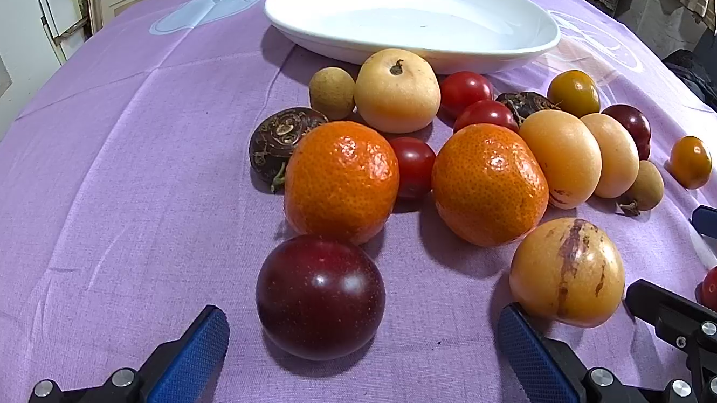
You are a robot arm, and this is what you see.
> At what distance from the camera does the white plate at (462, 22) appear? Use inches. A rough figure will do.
Its depth is about 10 inches.
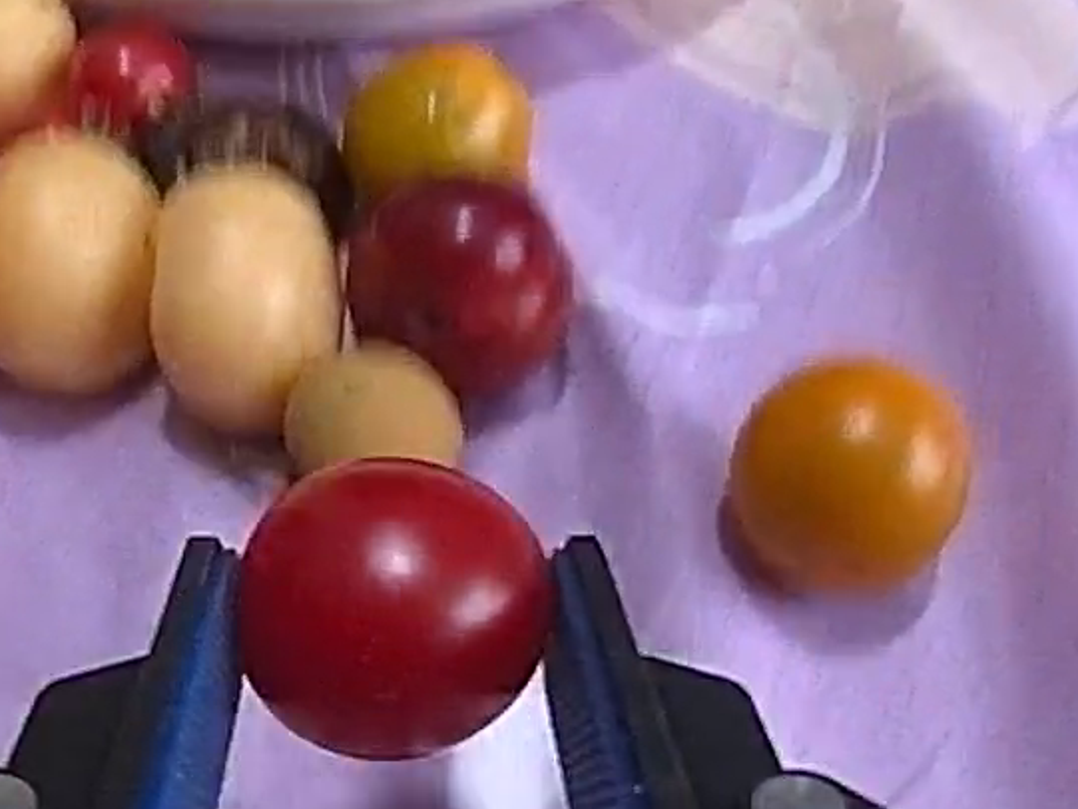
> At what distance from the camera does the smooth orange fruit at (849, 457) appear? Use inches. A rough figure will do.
Its depth is about 7 inches.
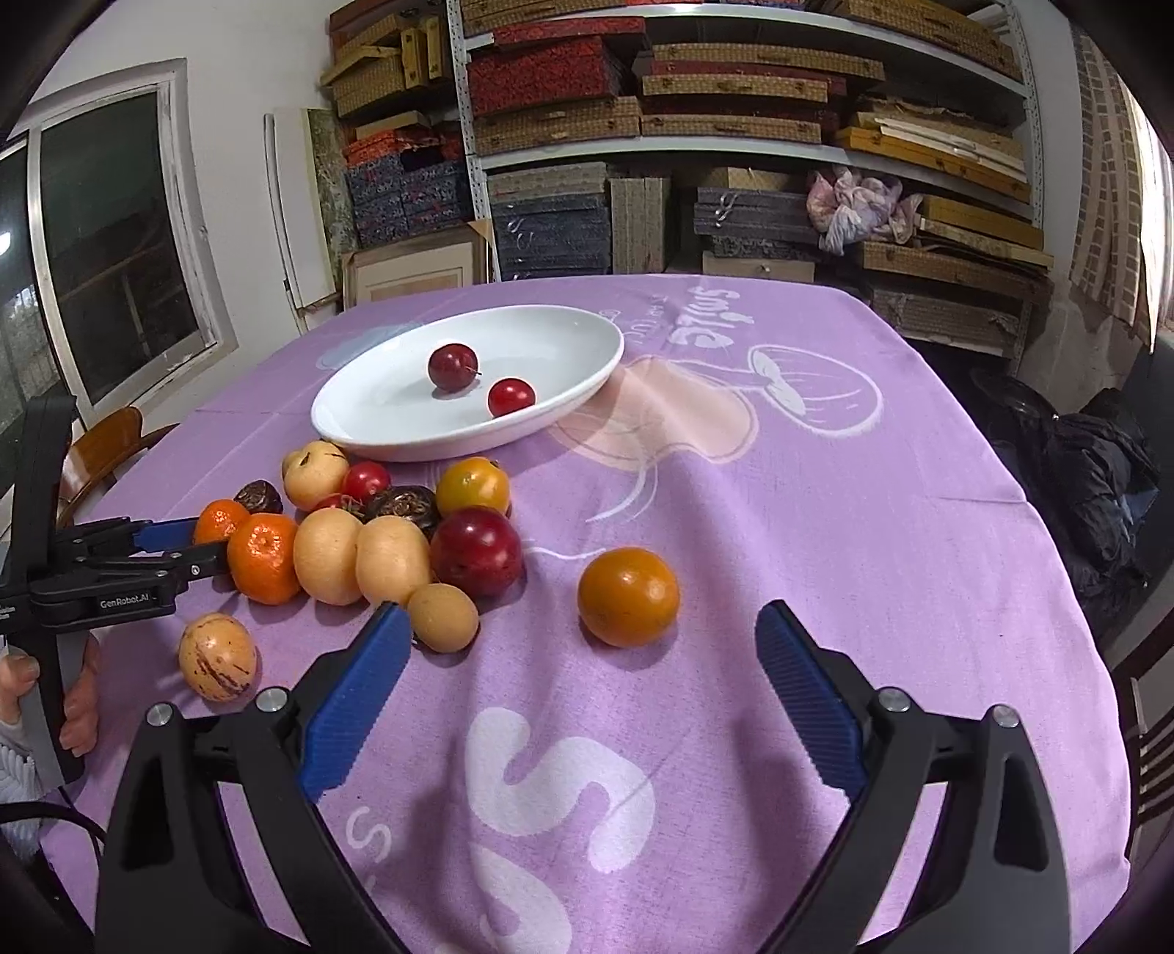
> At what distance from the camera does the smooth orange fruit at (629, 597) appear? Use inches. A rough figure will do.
Its depth is about 6 inches.
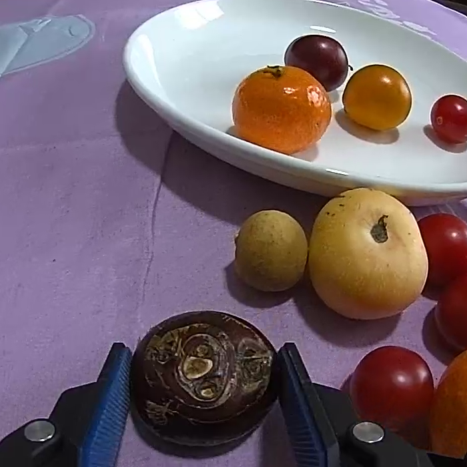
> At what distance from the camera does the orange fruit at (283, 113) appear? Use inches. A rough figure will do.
Its depth is about 7 inches.
